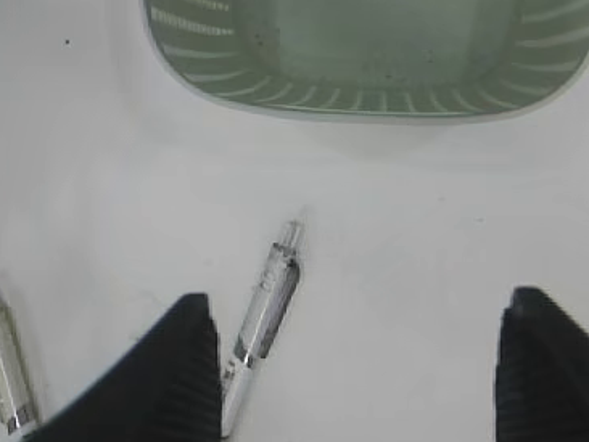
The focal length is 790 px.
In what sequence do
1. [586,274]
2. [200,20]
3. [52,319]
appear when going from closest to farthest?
[200,20] < [586,274] < [52,319]

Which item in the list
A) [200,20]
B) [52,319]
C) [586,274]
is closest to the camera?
[200,20]

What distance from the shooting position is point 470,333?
342 mm

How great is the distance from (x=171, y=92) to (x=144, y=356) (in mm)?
259

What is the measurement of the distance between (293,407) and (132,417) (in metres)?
0.275

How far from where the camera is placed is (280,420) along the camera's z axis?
356mm

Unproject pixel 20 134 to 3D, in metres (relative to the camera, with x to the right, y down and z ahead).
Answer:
(-0.119, -0.039, 0.355)

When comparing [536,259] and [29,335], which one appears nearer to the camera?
[536,259]

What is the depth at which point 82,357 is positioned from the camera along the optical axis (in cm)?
36.3

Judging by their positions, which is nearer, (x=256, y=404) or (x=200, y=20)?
(x=200, y=20)

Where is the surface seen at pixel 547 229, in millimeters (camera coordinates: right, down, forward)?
(108, 4, 333)

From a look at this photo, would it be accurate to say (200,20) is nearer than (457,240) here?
Yes

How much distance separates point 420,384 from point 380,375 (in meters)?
0.018

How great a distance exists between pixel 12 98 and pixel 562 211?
0.243m

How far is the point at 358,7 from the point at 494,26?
58 mm

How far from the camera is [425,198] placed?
1.108ft

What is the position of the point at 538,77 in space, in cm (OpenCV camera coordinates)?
(8.5, -5.0, 26.6)

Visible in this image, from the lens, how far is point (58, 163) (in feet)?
1.164

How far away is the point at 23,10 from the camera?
34.9cm

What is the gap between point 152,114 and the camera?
1.141 feet

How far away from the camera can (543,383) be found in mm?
94

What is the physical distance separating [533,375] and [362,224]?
0.244m

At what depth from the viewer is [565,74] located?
24.2cm
